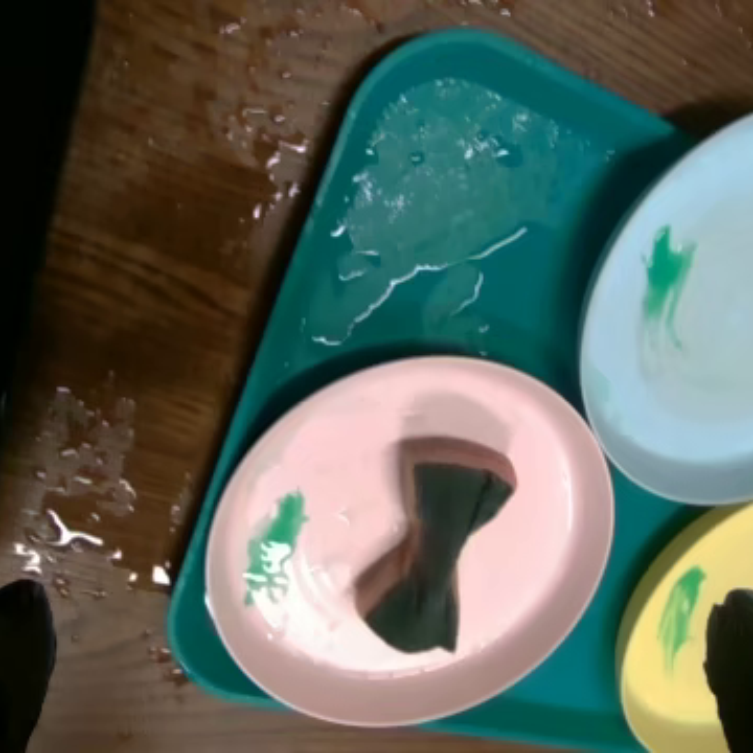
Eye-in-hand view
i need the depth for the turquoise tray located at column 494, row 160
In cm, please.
27.5 centimeters

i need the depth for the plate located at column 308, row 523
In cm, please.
30.4 centimeters

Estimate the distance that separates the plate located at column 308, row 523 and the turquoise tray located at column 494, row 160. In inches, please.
6.9 inches

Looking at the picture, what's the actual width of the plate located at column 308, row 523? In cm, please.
18.7 centimeters

